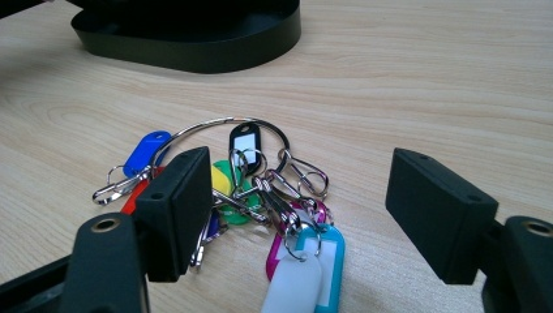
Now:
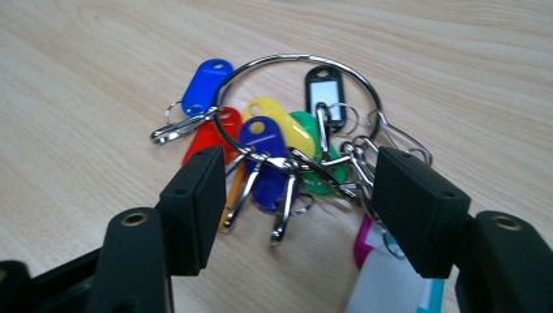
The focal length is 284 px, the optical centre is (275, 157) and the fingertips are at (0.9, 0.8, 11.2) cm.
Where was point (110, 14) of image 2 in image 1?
[74, 111]
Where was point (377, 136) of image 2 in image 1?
[285, 168]
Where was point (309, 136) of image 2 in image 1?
[227, 178]
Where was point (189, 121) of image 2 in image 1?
[129, 182]
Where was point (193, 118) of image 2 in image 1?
[132, 177]
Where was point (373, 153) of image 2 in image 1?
[279, 181]
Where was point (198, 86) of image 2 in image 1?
[140, 153]
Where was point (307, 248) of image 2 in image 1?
[225, 272]
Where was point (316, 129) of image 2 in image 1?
[232, 171]
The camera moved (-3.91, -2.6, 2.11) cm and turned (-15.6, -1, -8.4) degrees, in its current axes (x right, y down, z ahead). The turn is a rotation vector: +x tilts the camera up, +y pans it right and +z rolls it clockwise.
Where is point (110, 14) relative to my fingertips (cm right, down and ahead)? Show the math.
In image 1: (74, 111)
Lens distortion: small
Without the rotation = (74, 111) rotated by (15.6, 1, 8.4) degrees = (77, -5)
Parallax in x = 77 - 110 = -33 px
Pixels from centre = 77 - 275 = -198 px
Depth = (focal length × move right - pixels from centre × move ahead) / parallax = (284 × (-3.91) - (-198) × 2.11) / (-33) = (-1110.44 - (-417.78)) / (-33) = -692.66 / (-33) = 21.0 cm
Right of the camera ≈ -12.4 cm
Down from the camera ≈ -10.7 cm
Offset = (right, down, depth) - fingertips = (-12.4, -10.7, 21.0) - (0.9, 0.8, 11.2) = (-13.3, -11.5, 9.8) cm
Would the fingertips close on that exact spot? no
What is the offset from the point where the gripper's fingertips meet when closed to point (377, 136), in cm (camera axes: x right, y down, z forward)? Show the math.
In image 1: (285, 168)
Lens distortion: small
Without the rotation = (285, 168) rotated by (15.6, 1, 8.4) degrees = (294, 91)
Parallax in x = 294 - 377 = -83 px
Pixels from centre = 294 - 275 = 19 px
Depth = (focal length × move right - pixels from centre × move ahead) / parallax = (284 × (-3.91) - 19 × 2.11) / (-83) = (-1110.44 - 40.09) / (-83) = -1150.53 / (-83) = 13.9 cm
Right of the camera = (x - centre x) × depth / focal length = (377 - 275) × 13.9 / 284 = 5.0 cm
Down from the camera = (y - centre y) × depth / focal length = (136 - 157) × 13.9 / 284 = -1.0 cm
Offset = (right, down, depth) - fingertips = (5.0, -1.0, 13.9) - (0.9, 0.8, 11.2) = (4.1, -1.8, 2.7) cm
Would the fingertips close on that exact spot? no
